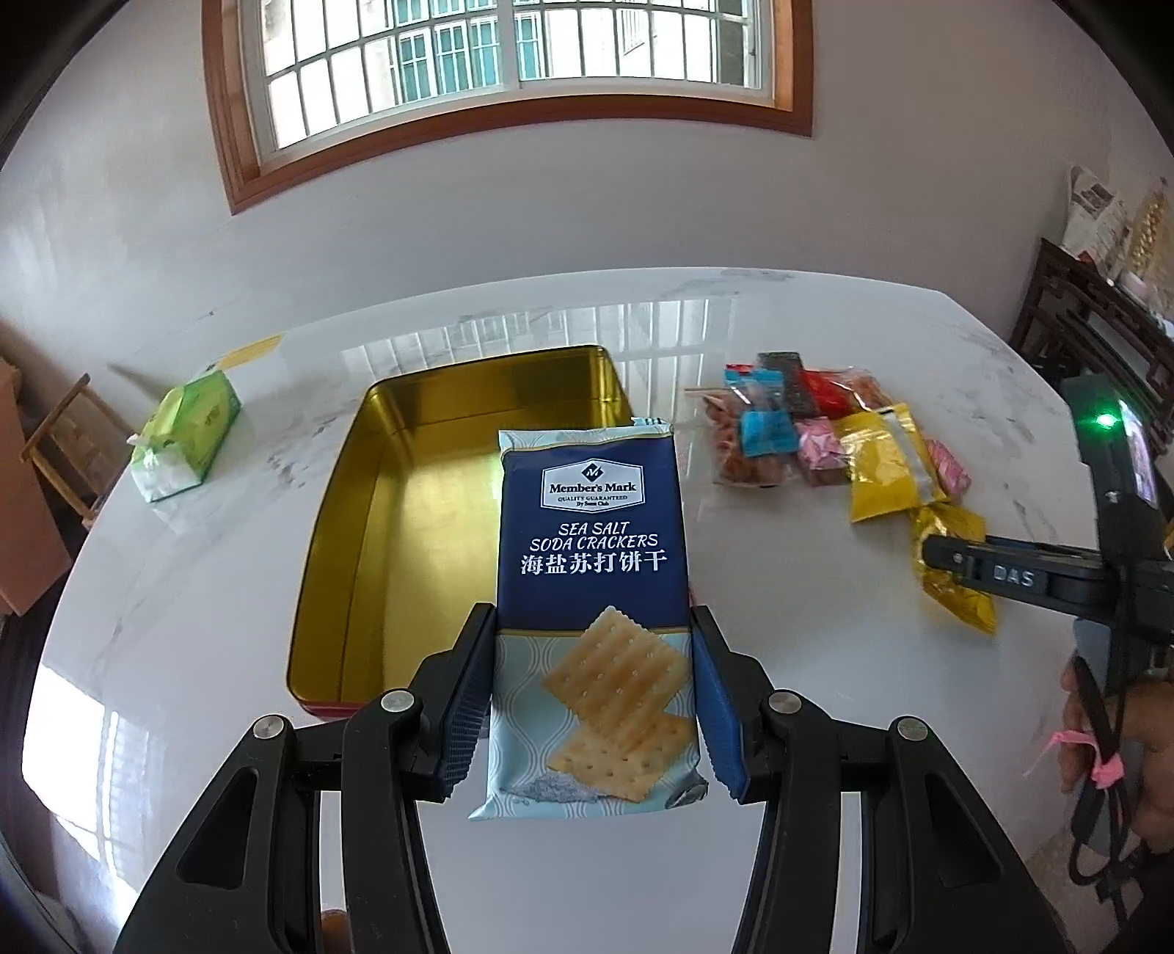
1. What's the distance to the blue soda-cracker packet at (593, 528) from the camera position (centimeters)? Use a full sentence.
From the viewpoint of this photo, the blue soda-cracker packet at (593, 528) is 12.5 cm away.
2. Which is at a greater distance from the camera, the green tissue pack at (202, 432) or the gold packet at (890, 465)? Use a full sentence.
Checking the green tissue pack at (202, 432) against the gold packet at (890, 465), the farther from the camera turns out to be the green tissue pack.
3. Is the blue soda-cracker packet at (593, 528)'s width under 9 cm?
yes
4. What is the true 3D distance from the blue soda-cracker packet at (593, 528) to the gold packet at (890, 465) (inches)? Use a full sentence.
Measured in 3D, the distance from the blue soda-cracker packet at (593, 528) to the gold packet at (890, 465) is 9.2 in.
